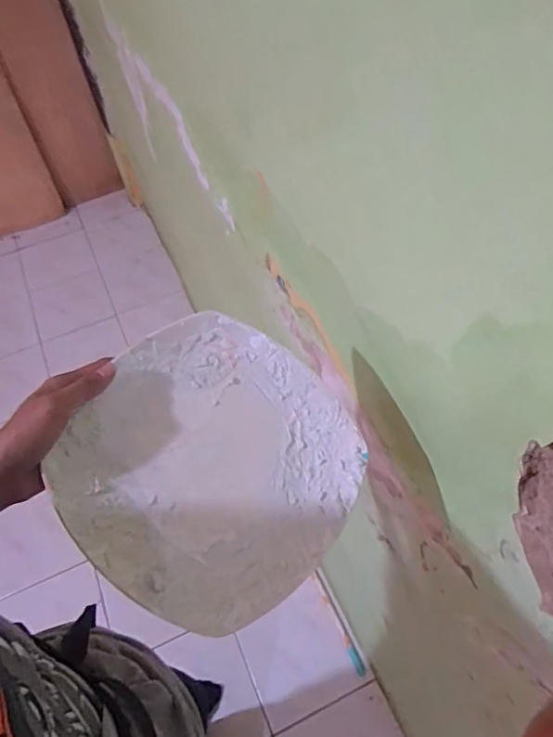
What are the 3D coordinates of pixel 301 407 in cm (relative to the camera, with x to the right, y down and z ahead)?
(2.2, 3.5, 48.7)

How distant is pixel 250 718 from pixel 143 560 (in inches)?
43.88

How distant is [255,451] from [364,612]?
1071 millimetres

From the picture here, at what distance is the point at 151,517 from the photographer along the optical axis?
1.422ft

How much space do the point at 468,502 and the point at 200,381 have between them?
0.27 m

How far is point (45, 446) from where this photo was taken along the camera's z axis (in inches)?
16.21

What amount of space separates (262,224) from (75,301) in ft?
5.96

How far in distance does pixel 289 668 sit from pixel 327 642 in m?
0.11

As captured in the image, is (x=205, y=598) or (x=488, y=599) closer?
(x=205, y=598)

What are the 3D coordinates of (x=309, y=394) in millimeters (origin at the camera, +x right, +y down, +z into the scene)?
(30, 24, 489)

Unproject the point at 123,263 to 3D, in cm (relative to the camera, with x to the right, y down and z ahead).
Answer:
(-65.2, -45.0, 228.7)

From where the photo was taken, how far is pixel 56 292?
234.9 centimetres

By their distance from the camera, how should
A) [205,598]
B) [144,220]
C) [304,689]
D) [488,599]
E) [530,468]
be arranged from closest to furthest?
[530,468]
[205,598]
[488,599]
[304,689]
[144,220]

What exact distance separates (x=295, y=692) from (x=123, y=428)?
1.15m

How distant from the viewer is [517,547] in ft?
1.37

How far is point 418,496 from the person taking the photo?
0.55m

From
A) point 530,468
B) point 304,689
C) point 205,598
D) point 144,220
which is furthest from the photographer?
point 144,220

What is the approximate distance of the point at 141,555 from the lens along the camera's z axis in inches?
16.40

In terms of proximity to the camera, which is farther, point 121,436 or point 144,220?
point 144,220

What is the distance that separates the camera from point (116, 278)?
2.29 metres

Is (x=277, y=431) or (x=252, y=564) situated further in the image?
(x=277, y=431)

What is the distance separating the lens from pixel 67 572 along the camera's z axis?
5.048 feet

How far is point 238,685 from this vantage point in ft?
4.36
